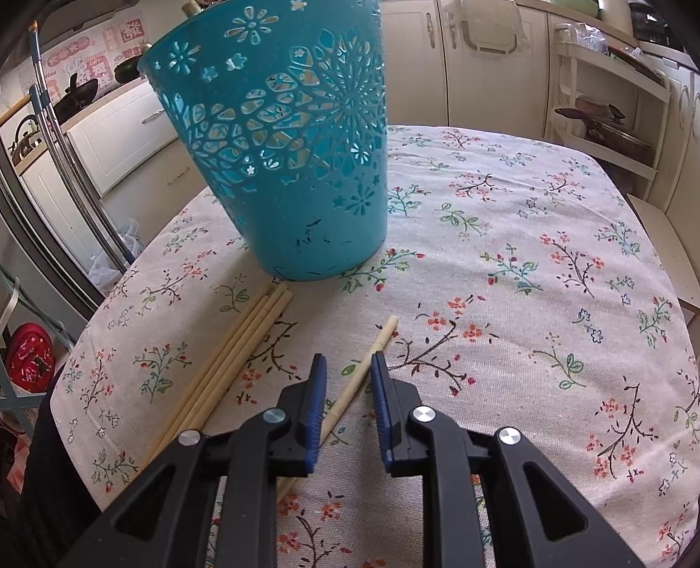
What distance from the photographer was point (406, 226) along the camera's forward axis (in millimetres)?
194

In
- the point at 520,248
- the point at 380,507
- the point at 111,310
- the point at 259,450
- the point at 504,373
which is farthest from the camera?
the point at 111,310

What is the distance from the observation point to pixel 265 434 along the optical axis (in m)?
0.07

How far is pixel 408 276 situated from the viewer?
163 millimetres

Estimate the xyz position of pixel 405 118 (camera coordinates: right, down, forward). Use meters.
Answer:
(0.215, -0.642, 0.928)

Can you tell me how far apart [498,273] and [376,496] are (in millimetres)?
136

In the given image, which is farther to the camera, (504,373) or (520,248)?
(520,248)

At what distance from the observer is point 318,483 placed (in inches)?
3.70

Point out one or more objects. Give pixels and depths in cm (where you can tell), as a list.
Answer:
- basket [287, 142]: 10.4 cm
- single chopstick [364, 368]
- floral tablecloth [554, 273]: 14.3 cm

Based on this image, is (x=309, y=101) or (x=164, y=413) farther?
(x=164, y=413)

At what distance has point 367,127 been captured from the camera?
0.392 ft

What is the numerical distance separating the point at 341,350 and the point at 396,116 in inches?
42.15

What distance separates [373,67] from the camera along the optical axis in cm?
10.1

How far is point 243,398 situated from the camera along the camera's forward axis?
0.414 ft

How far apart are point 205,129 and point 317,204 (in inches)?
2.57

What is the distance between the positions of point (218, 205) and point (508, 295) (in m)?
0.28

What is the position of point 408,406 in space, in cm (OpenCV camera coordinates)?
(1.9, 4.0, 8.4)

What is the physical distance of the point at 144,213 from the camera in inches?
37.11
